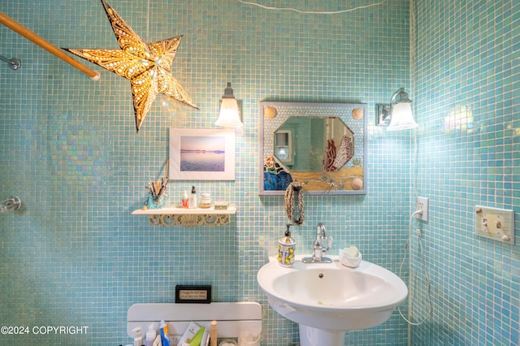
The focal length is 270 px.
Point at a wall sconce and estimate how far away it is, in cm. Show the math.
Pixel: (230, 110)
Edges: (228, 82), (230, 127)
Span in the image = √((230 − 228)² + (127 − 82)²) = 45 px
Actual span ≈ 20.8 cm
Distance = focal length × actual span ÷ span in the image = 270 × 20.8 ÷ 45 = 124.8 cm
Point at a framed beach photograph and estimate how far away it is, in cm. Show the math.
Pixel: (201, 154)
Edges: (170, 153), (234, 156)
Span in the image = √((234 − 170)² + (156 − 153)²) = 64 px
Actual span ≈ 32.7 cm
Distance = focal length × actual span ÷ span in the image = 270 × 32.7 ÷ 64 = 138.0 cm
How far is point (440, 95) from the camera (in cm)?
121.7
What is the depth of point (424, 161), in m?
1.31
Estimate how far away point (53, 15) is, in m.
1.32
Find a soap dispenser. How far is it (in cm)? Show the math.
Pixel: (286, 248)
Edges: (285, 265), (288, 223)
Span in the image = √((288 − 285)² + (265 − 223)²) = 42 px
Actual span ≈ 20.0 cm
Distance = focal length × actual span ÷ span in the image = 270 × 20.0 ÷ 42 = 128.6 cm
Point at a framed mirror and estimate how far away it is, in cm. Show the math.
Pixel: (313, 147)
Edges: (259, 145), (366, 150)
Span in the image = √((366 − 259)² + (150 − 145)²) = 107 px
Actual span ≈ 54.9 cm
Distance = focal length × actual span ÷ span in the image = 270 × 54.9 ÷ 107 = 138.5 cm
